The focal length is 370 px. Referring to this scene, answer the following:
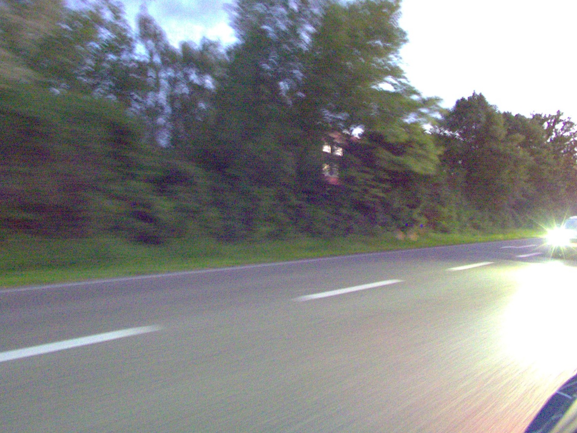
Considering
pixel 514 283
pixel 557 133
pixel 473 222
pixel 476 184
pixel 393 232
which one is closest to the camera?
pixel 514 283

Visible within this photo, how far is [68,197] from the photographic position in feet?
35.4

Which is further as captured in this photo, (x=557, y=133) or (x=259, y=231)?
(x=557, y=133)

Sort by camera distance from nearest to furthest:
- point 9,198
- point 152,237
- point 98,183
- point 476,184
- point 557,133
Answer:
point 9,198 < point 98,183 < point 152,237 < point 476,184 < point 557,133

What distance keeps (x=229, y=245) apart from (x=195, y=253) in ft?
5.28

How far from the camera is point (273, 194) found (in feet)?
59.7

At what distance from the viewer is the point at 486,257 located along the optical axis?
1360cm

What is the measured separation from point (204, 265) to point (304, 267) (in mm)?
2733

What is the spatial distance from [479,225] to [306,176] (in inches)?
850

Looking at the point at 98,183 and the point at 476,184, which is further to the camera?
the point at 476,184

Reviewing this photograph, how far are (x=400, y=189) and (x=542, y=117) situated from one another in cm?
4056

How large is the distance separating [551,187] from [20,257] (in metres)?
49.9

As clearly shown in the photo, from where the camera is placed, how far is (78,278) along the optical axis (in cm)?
760

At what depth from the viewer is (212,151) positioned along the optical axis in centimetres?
1565

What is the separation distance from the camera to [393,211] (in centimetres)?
2382

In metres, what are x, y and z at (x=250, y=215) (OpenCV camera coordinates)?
(-1.70, -0.04, 16.36)

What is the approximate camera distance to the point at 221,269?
9.54 meters

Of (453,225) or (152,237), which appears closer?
(152,237)

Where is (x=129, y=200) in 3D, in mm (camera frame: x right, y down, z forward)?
(-5288, -513, 11913)

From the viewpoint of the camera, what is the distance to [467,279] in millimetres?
8807

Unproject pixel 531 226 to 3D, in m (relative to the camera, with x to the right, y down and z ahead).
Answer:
(27.87, 1.08, 43.27)

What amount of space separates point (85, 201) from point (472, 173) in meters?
34.6

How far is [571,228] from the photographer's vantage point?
49.5 ft
